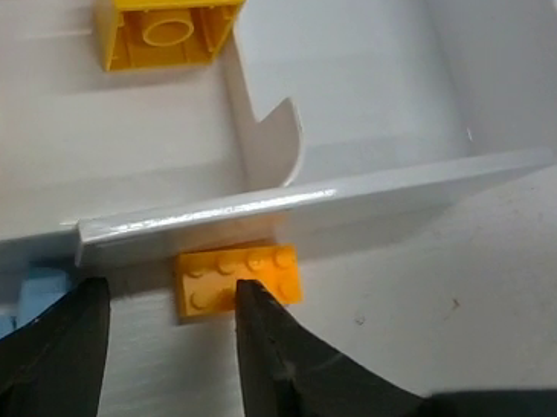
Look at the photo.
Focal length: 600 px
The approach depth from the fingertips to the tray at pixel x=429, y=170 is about 13mm.
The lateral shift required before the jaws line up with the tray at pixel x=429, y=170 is 57mm right.
